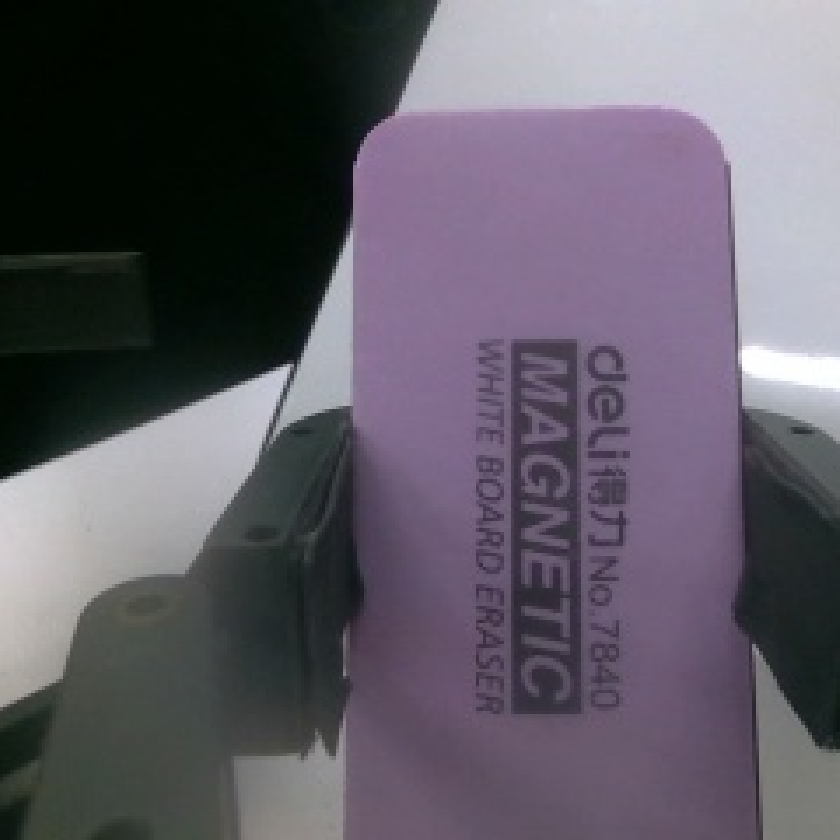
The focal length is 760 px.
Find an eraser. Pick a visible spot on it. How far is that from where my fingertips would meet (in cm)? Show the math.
Where the fingertips would meet: at (538, 463), depth: about 11.2 cm
Eraser: at (547, 712), depth: about 8.2 cm
Forward = object depth - fingertip depth = 8.2 - 11.2 = -3.0 cm
Right of the fingertips: about -0.1 cm
Down from the fingertips: about 2.5 cm
Straight-line distance = sqrt(forward^2 + right^2 + down^2) = sqrt((-3.0)^2 + (-0.1)^2 + 2.5^2) = 3.9 cm
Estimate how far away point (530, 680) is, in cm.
8.3
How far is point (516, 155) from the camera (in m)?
0.087
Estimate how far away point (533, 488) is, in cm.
8.4
